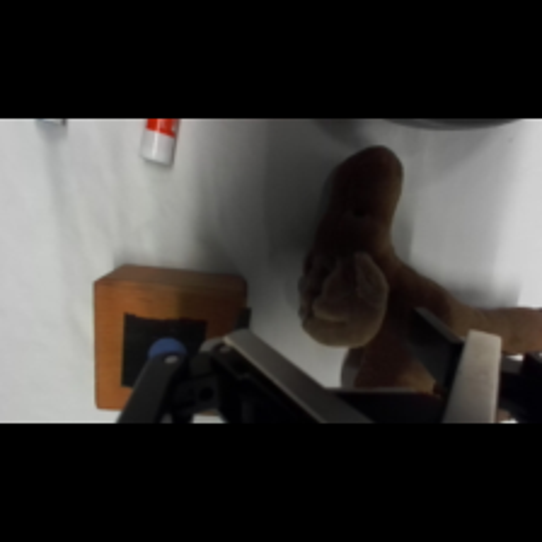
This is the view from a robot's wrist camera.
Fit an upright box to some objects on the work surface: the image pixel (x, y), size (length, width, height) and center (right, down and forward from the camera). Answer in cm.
brown wooden box: [139, 291]; [9.2, 8.7, 3.6]; [-6.5, 4.5, 20.0] cm

